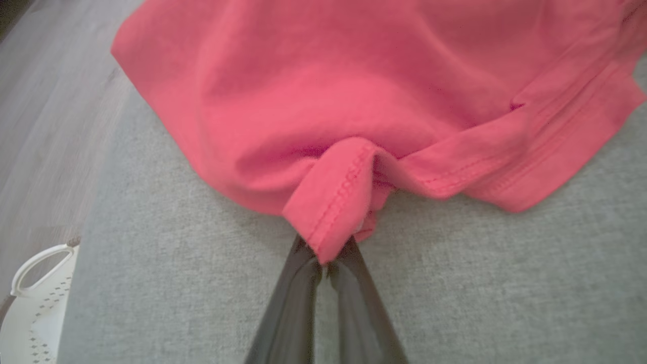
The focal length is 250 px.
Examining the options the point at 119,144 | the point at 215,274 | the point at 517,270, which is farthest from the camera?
the point at 119,144

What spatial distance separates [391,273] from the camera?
95 mm

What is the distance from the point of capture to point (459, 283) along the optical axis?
0.09 m

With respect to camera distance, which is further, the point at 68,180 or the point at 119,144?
the point at 68,180

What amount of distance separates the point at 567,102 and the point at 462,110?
0.04 metres

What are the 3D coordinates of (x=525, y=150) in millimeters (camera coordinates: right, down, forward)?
(80, -17, 95)

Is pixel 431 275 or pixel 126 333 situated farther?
pixel 126 333

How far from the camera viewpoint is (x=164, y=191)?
5.43 inches

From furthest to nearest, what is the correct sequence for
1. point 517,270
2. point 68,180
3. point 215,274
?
point 68,180, point 215,274, point 517,270

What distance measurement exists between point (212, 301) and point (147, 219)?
64mm

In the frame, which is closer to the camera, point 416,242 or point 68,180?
point 416,242

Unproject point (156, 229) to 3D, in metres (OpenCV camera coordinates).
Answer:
(-0.089, 0.020, 0.130)

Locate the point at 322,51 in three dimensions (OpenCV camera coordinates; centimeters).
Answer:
(0.0, -5.6, 9.7)

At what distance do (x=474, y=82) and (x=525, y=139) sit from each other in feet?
0.10

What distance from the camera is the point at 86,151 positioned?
2.309ft

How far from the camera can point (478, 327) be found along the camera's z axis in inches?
3.35

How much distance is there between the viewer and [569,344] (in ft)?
0.26

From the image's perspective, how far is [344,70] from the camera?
97 millimetres

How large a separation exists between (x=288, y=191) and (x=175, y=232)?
0.07m

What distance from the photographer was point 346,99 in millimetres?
92

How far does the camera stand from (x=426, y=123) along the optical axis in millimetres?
93

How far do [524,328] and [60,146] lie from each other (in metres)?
1.11
